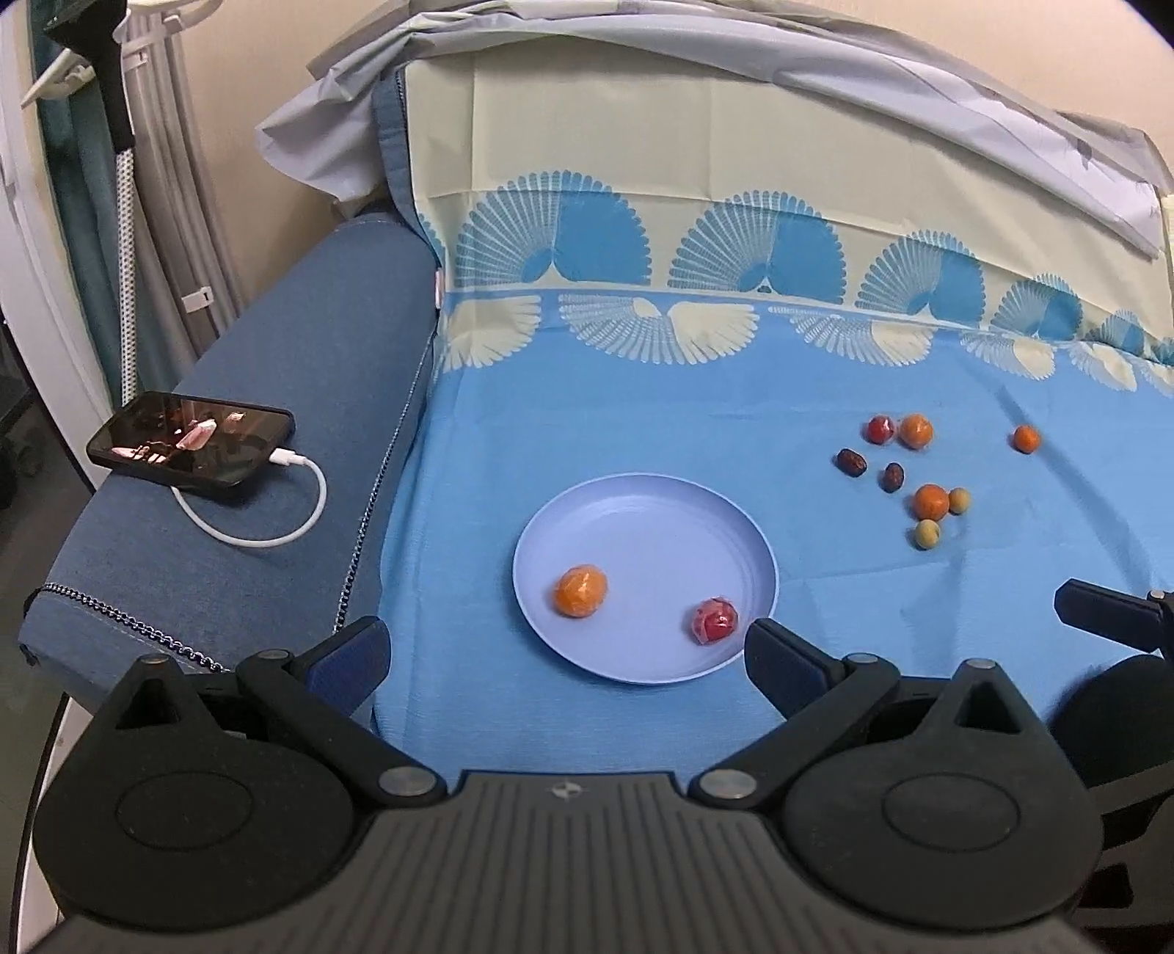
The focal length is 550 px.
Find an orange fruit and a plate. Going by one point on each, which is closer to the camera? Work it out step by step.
Orange fruit: at (580, 591), depth ≈ 37.7 cm
Plate: at (670, 544), depth ≈ 43.2 cm
Depths: 37.7 < 43.2
Closer to the camera: orange fruit
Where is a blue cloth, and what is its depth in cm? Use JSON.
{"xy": [756, 425], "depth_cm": 55.2}
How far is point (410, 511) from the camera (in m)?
0.46
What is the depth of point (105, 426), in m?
0.28
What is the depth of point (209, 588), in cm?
24.2
